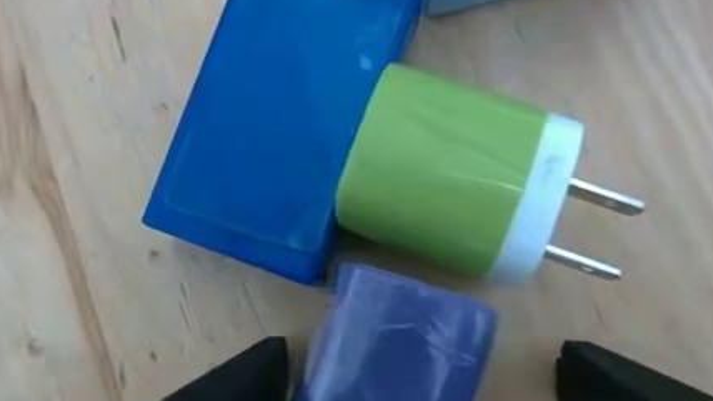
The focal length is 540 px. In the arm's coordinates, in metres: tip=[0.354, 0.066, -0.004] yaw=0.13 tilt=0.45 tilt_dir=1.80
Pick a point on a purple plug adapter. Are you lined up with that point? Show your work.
Purple plug adapter: pixel (390, 378)
Where the gripper would land: (418, 358)
Error right in the image ≈ -0.006 m
Error up in the image ≈ 0.000 m
Image right, in the arm's axes = (cos(yaw), sin(yaw)) = (cos(0.13), sin(0.13)) = (0.992, 0.130)
Image up, in the arm's axes = (-sin(yaw), cos(yaw)) = (-0.130, 0.992)
Move = error right × image right + error up × image up = -0.006 × (0.992, 0.130) + 0.000 × (-0.130, 0.992) = (-0.006, -0.001) m
New position = tip + move = (0.354, 0.066) + (-0.006, -0.001) = (0.348, 0.065) m
Length of the move = √((-0.006)² + (-0.001)²) = 0.006 m
Lined up (within 0.02 m)? 0.006 < 0.02, so yes
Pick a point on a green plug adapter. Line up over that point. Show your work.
Green plug adapter: pixel (448, 173)
Where the gripper would land: (418, 358)
Error right in the image ≈ 0.004 m
Error up in the image ≈ 0.032 m
Image right, in the arm's axes = (cos(yaw), sin(yaw)) = (cos(0.13), sin(0.13)) = (0.992, 0.130)
Image up, in the arm's axes = (-sin(yaw), cos(yaw)) = (-0.130, 0.992)
Move = error right × image right + error up × image up = 0.004 × (0.992, 0.130) + 0.032 × (-0.130, 0.992) = (0.000, 0.032) m
New position = tip + move = (0.354, 0.066) + (0.000, 0.032) = (0.354, 0.098) m
Length of the move = √(0.000² + 0.032²) = 0.032 m
Lined up to begin with (within 0.02 m)? 0.032 ≥ 0.02, so no
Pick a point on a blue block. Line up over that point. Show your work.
Blue block: pixel (275, 122)
Where the gripper would land: (418, 358)
Error right in the image ≈ -0.026 m
Error up in the image ≈ 0.043 m
Image right, in the arm's axes = (cos(yaw), sin(yaw)) = (cos(0.13), sin(0.13)) = (0.992, 0.130)
Image up, in the arm's axes = (-sin(yaw), cos(yaw)) = (-0.130, 0.992)
Move = error right × image right + error up × image up = -0.026 × (0.992, 0.130) + 0.043 × (-0.130, 0.992) = (-0.031, 0.039) m
New position = tip + move = (0.354, 0.066) + (-0.031, 0.039) = (0.323, 0.105) m
Length of the move = √((-0.031)² + 0.039²) = 0.050 m
Lined up to begin with (within 0.02 m)? 0.050 ≥ 0.02, so no
